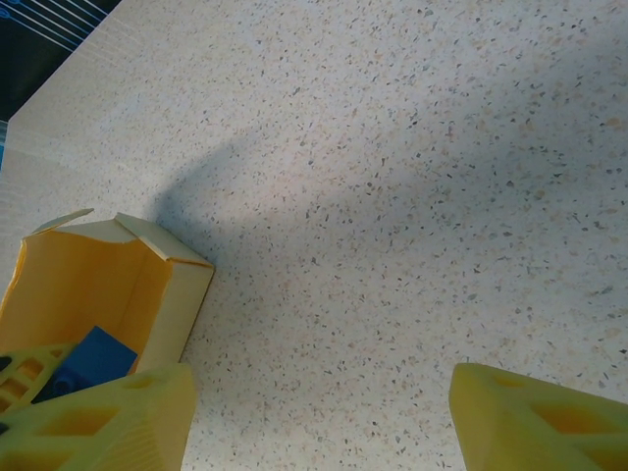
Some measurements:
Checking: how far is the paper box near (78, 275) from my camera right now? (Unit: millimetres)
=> Roughly 277 millimetres
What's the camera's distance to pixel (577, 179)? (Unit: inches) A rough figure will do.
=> Roughly 7 inches
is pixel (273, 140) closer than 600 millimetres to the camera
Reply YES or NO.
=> YES
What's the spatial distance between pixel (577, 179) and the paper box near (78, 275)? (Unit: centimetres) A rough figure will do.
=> Roughly 31 centimetres
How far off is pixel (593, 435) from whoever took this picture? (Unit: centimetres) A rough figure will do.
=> Roughly 6 centimetres
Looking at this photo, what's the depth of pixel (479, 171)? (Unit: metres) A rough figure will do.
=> Roughly 0.19 metres
